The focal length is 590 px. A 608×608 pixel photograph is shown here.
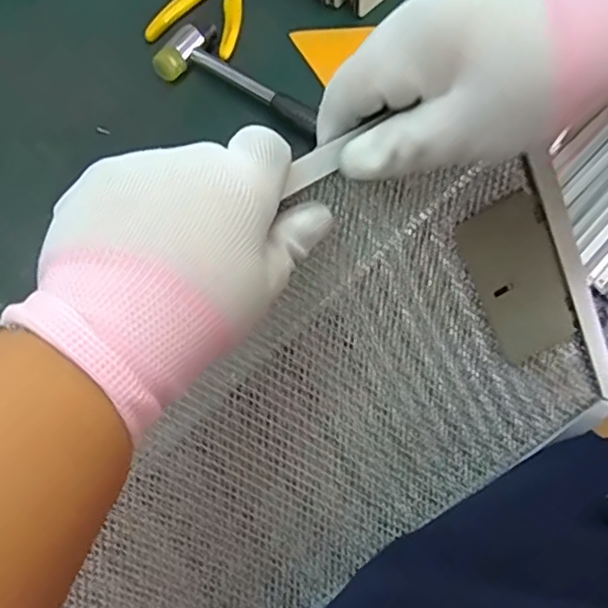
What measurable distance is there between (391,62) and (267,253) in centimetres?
8.8

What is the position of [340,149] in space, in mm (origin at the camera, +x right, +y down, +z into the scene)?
(15, -66, 262)

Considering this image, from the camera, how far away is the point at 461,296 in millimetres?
316

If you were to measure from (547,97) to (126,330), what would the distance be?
0.176m

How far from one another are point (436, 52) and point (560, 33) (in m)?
0.042

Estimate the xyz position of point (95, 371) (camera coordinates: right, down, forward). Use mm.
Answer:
(-65, 21, 178)

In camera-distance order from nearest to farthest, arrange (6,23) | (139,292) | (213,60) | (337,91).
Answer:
(139,292), (337,91), (213,60), (6,23)

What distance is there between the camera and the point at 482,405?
32.9cm

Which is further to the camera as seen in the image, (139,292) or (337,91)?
(337,91)

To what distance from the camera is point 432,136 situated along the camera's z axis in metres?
0.243

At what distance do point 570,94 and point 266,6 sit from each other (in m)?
0.389

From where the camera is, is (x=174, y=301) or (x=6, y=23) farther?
(x=6, y=23)

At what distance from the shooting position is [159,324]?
19.5cm

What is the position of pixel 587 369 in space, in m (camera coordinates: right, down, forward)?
(0.158, 0.037, 0.342)

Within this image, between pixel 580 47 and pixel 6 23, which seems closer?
pixel 580 47

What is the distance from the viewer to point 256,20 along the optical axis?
53.9 centimetres

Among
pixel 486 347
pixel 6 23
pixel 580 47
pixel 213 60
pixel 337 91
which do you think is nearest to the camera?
pixel 580 47

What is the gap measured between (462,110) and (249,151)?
83mm

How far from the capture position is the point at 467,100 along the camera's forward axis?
235mm

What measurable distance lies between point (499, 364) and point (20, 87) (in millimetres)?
496

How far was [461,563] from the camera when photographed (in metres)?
0.229

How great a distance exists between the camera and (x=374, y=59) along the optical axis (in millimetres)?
243

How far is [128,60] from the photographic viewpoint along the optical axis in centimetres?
54.8
